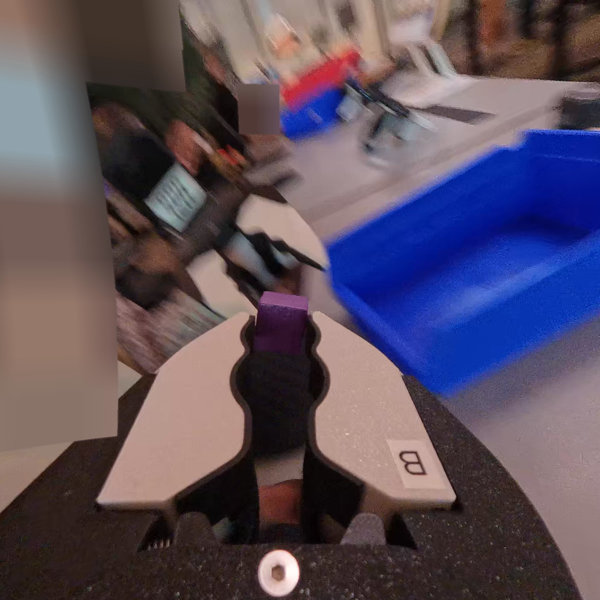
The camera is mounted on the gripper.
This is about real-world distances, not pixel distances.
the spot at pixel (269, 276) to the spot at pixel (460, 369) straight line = 185 millimetres
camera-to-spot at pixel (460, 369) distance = 300 millimetres
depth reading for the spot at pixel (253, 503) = 276 millimetres
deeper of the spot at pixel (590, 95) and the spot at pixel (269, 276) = the spot at pixel (590, 95)
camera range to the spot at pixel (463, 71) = 4132 millimetres
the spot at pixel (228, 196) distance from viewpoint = 272 millimetres
